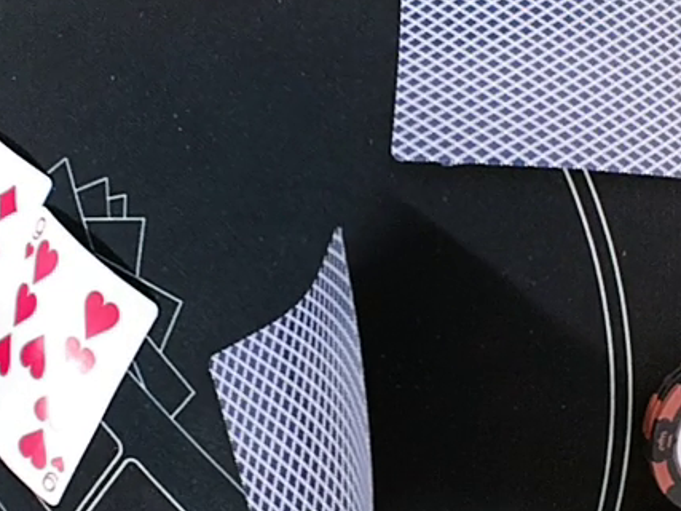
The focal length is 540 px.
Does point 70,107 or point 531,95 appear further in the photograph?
point 70,107

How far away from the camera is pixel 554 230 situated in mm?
131

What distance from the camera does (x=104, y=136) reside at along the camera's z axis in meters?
0.17

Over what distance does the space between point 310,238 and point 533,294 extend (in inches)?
2.37

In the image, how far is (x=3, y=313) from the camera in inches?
6.53

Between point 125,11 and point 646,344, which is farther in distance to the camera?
point 125,11

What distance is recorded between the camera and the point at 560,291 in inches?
5.08

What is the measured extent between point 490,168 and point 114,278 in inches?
4.41

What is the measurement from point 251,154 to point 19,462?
5.20 inches

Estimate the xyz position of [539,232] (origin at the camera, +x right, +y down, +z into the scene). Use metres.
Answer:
(0.051, -0.006, 0.132)

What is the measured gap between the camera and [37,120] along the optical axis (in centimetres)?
17.3

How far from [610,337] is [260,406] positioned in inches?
3.67

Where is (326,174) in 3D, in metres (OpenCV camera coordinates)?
(-0.004, -0.022, 0.146)

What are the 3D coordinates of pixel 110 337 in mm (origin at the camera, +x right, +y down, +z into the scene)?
(-70, 25, 153)

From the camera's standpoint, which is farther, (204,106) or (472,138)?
(204,106)

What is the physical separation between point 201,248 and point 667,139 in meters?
0.13

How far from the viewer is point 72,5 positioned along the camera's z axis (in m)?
0.18

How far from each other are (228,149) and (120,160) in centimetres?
3.9

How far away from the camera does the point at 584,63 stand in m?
0.13

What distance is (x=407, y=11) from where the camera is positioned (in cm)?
14.5

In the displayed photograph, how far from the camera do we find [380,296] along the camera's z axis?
13.9cm
